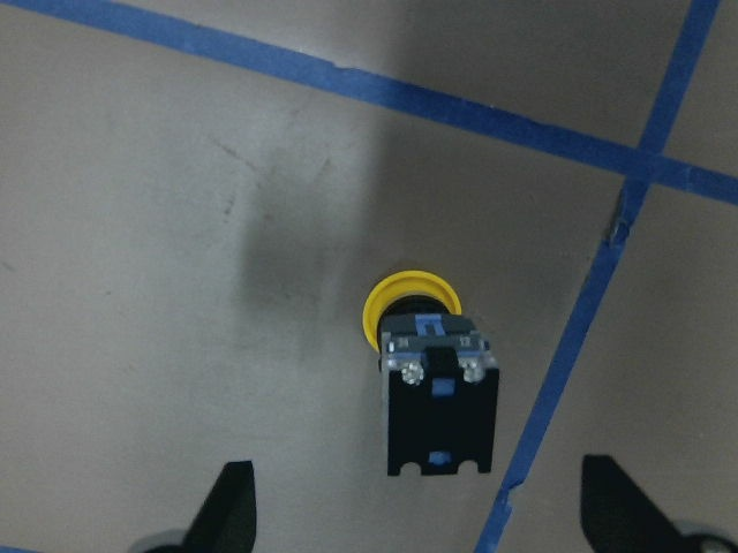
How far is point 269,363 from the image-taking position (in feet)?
0.722

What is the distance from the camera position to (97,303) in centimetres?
20.9

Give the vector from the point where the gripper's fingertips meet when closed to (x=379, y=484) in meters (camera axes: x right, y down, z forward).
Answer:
(-0.009, 0.036, 0.081)

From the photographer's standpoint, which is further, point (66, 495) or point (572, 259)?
point (66, 495)

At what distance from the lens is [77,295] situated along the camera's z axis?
0.680 ft

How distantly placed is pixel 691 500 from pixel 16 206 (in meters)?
0.317

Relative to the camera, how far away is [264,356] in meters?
0.219

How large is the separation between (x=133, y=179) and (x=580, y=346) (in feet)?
0.617

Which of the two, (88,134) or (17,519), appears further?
(17,519)

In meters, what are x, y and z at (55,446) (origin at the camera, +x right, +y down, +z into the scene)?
(-0.135, 0.072, 0.228)

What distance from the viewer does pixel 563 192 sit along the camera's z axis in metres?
0.203

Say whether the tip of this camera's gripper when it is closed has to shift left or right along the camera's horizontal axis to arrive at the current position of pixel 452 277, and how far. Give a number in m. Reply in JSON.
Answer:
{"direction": "right", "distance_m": 0.019}

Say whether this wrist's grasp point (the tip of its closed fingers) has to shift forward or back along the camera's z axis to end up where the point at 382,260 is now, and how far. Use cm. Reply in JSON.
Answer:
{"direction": "forward", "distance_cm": 4.8}

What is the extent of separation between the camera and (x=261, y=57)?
0.184 metres

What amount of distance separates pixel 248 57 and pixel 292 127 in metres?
0.027

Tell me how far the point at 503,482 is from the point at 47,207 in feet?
0.724

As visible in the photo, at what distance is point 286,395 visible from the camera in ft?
0.740

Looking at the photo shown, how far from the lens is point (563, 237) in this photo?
0.209m

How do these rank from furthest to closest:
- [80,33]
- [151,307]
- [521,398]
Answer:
[521,398], [151,307], [80,33]

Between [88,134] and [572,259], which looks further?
[572,259]

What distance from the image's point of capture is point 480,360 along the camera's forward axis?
0.144 meters

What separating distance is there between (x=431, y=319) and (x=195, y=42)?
123 millimetres

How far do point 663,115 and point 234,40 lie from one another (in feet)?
0.511

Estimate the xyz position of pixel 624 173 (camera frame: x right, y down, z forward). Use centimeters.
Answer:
(9.5, -4.0, 20.2)

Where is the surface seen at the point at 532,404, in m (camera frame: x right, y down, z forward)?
(0.069, 0.055, 0.232)

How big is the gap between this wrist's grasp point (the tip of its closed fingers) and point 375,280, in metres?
0.077

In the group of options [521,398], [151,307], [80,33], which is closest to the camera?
[80,33]
